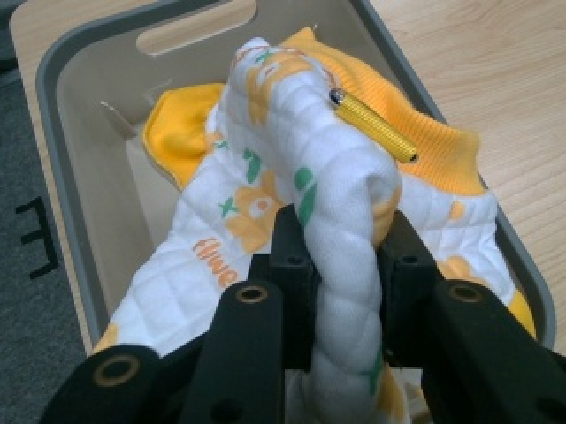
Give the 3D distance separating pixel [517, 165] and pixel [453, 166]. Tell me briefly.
Pixel [517, 165] and pixel [453, 166] are 19.4 centimeters apart.
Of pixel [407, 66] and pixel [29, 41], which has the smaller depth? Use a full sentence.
In this photo, of pixel [407, 66] and pixel [29, 41], the one closer to the camera is pixel [407, 66].
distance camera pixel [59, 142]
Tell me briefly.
Pixel [59, 142] appears at a camera distance of 21.1 centimeters.
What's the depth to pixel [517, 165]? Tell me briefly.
Pixel [517, 165] has a depth from the camera of 27.4 centimeters.
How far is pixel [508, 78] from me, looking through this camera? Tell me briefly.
The range from the camera to pixel [508, 78] is 29.8 centimeters.
